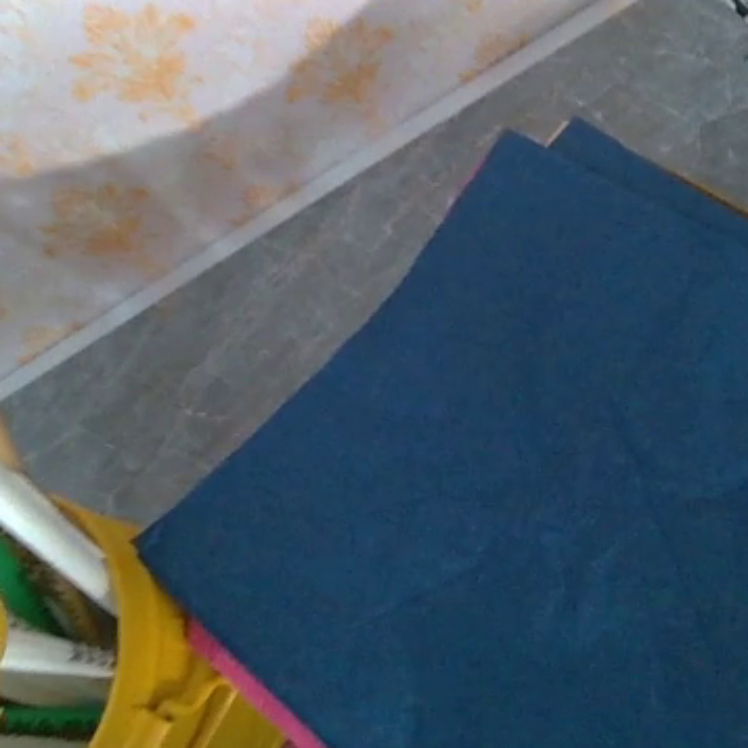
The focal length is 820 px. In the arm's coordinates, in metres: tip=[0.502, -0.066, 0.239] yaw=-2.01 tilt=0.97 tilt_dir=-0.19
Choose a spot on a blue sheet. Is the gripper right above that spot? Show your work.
Blue sheet: at (543, 543)
Going straight down, the gripper lands at: (612, 686)
Error right in the picture ~ -0.016 m
Error up in the picture ~ 0.039 m
Picture right, in the arm's axes = (cos(yaw), sin(yaw)) = (cos(-2.01), sin(-2.01)) = (-0.425, -0.905)
Picture up, in the arm's axes = (-sin(yaw), cos(yaw)) = (0.905, -0.425)
Move = error right * picture right + error up * picture up = -0.016 * (-0.425, -0.905) + 0.039 * (0.905, -0.425) = (0.042, -0.002) m
New position = tip + move = (0.502, -0.066) + (0.042, -0.002) = (0.544, -0.068) m
Length of the move = sqrt(0.042**2 + (-0.002)**2) = 0.042 m
Lined up (within 0.02 m)? 0.042 >= 0.02, so no
